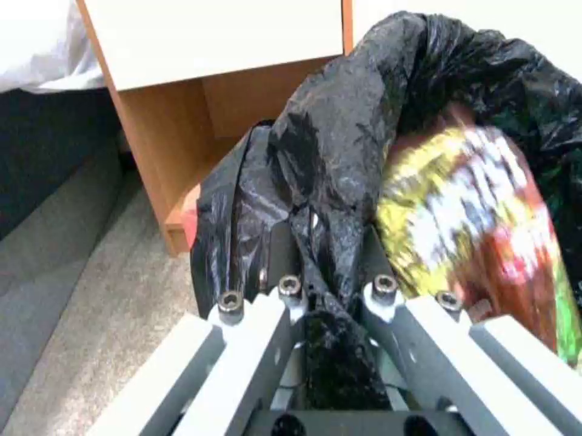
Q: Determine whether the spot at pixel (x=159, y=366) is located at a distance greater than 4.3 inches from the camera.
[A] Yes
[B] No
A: B
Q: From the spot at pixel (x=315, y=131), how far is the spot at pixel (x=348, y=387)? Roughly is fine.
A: 3 inches.
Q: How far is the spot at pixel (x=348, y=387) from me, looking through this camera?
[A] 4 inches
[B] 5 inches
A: A
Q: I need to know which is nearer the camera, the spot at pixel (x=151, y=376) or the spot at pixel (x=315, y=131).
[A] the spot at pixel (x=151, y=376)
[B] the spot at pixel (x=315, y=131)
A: A
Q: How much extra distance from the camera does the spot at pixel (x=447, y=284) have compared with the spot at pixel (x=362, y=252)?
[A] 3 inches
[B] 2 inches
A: B
